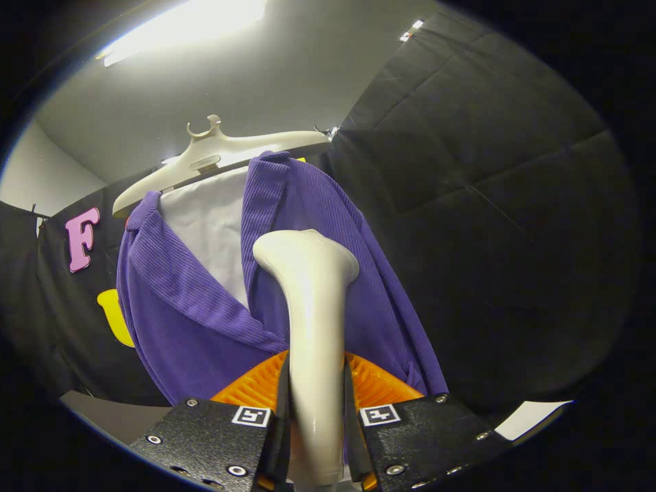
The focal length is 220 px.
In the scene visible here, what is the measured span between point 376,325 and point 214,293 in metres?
0.197

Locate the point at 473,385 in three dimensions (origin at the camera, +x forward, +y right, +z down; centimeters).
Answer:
(49.9, 52.6, 54.5)

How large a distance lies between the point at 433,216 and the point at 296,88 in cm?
204.8

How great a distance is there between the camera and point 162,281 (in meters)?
0.198

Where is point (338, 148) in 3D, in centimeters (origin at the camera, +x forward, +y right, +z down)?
(106.4, 6.3, -58.2)

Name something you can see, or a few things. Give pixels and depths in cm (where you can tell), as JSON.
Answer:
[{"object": "cream hanger", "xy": [212, 153]}, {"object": "cream garment steamer", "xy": [311, 307]}, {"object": "purple ribbed jacket", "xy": [190, 322], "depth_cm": 20.6}, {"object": "bright ceiling light", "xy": [184, 31]}]

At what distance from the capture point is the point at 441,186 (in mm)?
575

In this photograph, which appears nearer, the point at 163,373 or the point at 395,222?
the point at 163,373

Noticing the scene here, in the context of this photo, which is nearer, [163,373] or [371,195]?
[163,373]

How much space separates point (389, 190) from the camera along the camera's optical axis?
0.799 m

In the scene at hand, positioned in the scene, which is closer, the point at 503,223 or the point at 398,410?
the point at 398,410

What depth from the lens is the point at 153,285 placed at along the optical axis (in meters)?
0.192

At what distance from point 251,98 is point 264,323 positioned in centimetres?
231.6

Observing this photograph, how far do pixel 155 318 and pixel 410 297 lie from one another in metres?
0.787

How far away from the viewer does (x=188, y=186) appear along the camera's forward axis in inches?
10.25

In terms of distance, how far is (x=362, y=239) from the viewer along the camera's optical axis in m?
0.294

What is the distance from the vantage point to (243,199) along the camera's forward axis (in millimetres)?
262

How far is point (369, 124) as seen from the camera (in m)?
0.786
